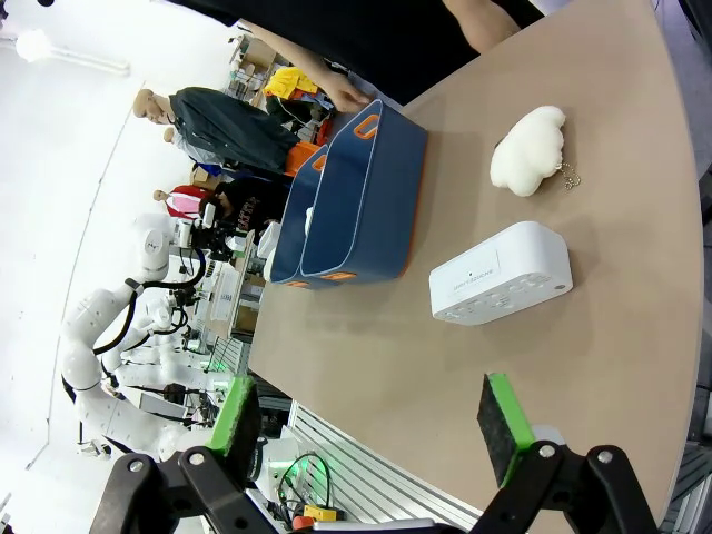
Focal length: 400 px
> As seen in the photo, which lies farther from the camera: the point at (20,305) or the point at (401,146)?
The point at (20,305), it's more distant.
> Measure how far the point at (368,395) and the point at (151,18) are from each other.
They're about 209.8 in apart.
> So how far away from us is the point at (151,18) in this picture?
It's about 150.7 in away.
